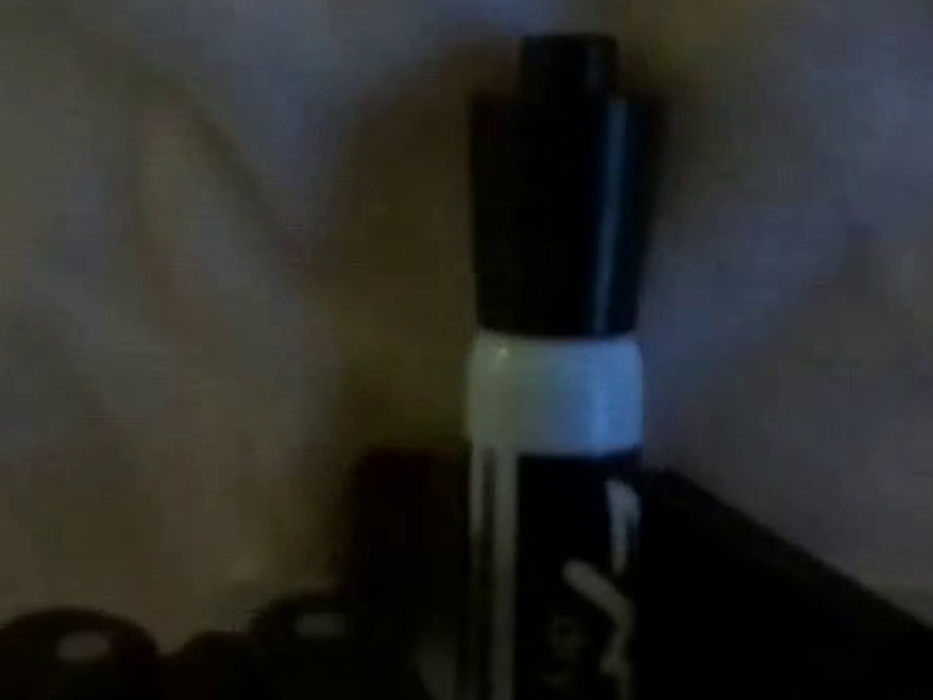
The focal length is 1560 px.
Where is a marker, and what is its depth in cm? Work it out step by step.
Location: (560, 130)
Edge pixels: (471, 453), (636, 461)
Apparent size = √((636 - 471)² + (461 - 453)²) = 165 px
Actual size ≈ 1.6 cm
Distance = focal length × actual size / apparent size = 1560 × 1.6 / 165 = 15.1 cm
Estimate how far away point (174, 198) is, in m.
0.171
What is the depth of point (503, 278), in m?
0.149
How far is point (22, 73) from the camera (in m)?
0.174
